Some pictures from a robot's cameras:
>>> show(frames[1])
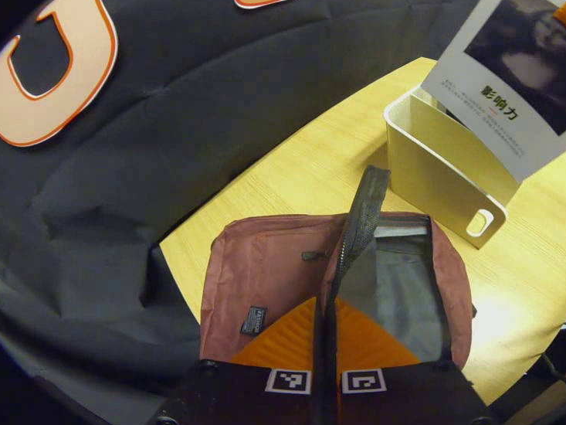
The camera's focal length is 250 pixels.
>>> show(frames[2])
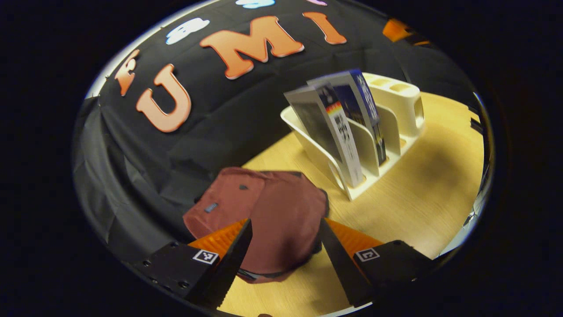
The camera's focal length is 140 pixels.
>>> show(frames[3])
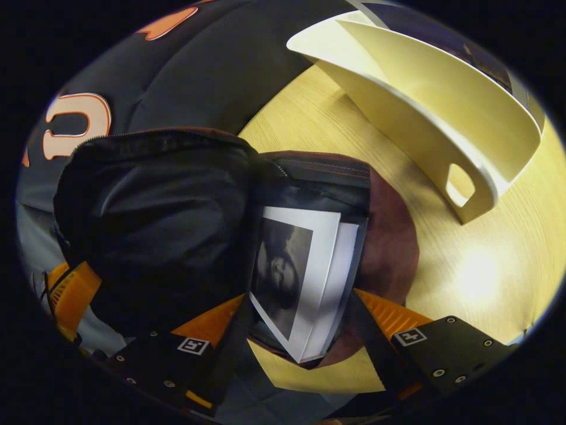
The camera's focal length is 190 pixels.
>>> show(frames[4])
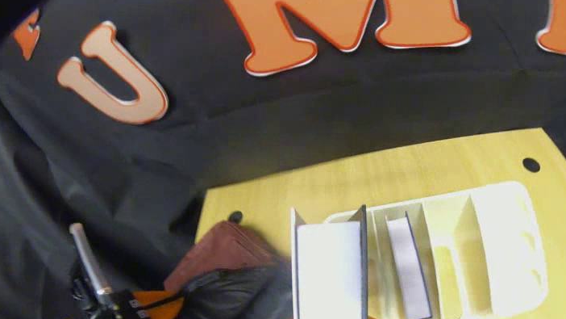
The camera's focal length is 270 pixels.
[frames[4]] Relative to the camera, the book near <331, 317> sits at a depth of 10 cm.
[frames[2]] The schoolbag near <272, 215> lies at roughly 30 cm from the camera.
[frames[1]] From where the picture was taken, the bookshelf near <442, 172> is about 29 cm away.
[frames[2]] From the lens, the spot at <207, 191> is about 48 cm away.
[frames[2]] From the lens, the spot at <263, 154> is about 72 cm away.
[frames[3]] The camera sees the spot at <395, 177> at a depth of 22 cm.
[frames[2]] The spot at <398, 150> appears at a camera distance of 26 cm.
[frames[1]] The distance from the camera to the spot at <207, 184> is 55 cm.
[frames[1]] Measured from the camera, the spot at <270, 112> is 50 cm away.
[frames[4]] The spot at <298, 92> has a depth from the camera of 46 cm.
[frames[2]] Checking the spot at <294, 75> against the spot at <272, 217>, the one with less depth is the spot at <272, 217>.
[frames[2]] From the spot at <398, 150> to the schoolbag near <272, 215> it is 36 cm.
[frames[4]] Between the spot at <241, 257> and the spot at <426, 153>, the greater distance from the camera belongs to the spot at <426, 153>.
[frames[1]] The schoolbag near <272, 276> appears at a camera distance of 36 cm.
